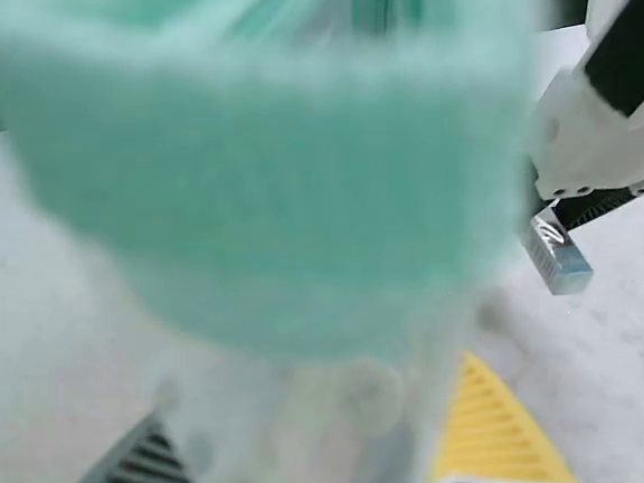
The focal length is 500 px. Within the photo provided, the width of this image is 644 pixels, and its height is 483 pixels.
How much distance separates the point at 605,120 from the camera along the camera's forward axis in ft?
0.59

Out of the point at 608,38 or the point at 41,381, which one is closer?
the point at 608,38

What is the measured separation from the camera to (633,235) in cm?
30.9

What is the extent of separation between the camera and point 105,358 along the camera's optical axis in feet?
0.87

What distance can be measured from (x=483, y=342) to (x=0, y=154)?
391mm

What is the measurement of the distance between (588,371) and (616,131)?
4.88 inches

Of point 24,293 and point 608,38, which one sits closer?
point 608,38

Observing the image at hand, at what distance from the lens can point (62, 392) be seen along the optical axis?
0.25 meters

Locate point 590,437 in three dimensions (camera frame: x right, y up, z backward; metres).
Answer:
(0.118, -0.086, -0.223)

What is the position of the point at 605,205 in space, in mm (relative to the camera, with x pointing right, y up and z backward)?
(131, 17, -237)

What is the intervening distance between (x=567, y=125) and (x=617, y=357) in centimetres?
12.7

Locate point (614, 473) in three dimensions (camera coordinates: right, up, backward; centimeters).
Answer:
(12.2, -9.7, -21.2)

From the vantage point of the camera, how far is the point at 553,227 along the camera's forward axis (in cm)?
24.8

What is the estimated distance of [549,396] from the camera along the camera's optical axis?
0.24 meters

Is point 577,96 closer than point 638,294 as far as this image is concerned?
Yes

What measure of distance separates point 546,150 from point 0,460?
0.906ft

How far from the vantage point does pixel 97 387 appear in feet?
0.83

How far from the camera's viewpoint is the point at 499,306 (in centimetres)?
27.4

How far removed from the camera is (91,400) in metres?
0.25

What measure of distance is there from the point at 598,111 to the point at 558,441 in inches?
5.52

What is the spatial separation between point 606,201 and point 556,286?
0.04 m
